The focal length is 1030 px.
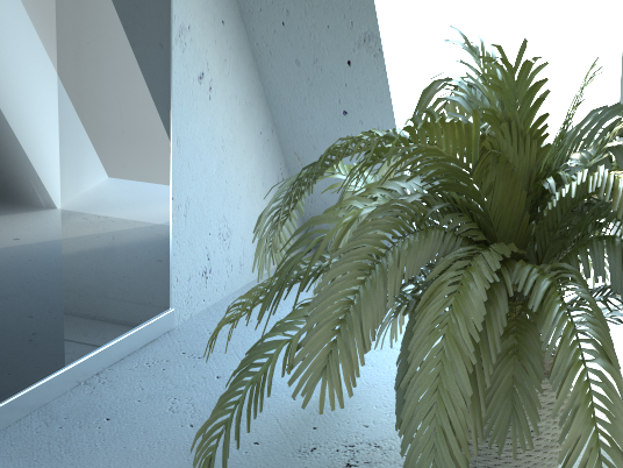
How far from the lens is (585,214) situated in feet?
5.94

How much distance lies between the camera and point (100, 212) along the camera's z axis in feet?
8.11

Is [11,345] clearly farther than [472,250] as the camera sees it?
Yes

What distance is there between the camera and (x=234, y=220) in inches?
124

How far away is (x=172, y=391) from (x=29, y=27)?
2.89 feet

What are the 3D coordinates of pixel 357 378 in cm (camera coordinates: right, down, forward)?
(12, 36, 257)

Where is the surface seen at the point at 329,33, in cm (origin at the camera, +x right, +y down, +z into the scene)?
(5, -57, 295)

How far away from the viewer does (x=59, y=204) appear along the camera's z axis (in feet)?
7.60

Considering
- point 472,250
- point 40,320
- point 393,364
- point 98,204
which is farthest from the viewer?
point 393,364

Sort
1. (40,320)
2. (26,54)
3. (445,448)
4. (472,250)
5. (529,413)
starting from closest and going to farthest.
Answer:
(445,448), (529,413), (472,250), (26,54), (40,320)

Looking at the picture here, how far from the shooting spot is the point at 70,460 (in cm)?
210

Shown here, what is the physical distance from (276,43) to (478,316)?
165cm

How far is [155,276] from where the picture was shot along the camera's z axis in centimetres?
275

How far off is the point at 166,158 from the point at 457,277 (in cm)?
125

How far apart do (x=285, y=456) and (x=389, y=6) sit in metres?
1.39

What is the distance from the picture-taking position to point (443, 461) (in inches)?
61.7

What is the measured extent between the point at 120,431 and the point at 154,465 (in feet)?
0.59

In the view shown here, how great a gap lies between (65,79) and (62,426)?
748mm

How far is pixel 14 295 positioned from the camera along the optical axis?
2.21 meters

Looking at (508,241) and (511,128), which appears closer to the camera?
(511,128)

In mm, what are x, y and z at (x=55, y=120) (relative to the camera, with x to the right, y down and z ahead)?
(-548, -242, 2264)

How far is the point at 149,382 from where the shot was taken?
98.6 inches

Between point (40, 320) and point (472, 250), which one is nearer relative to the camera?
point (472, 250)
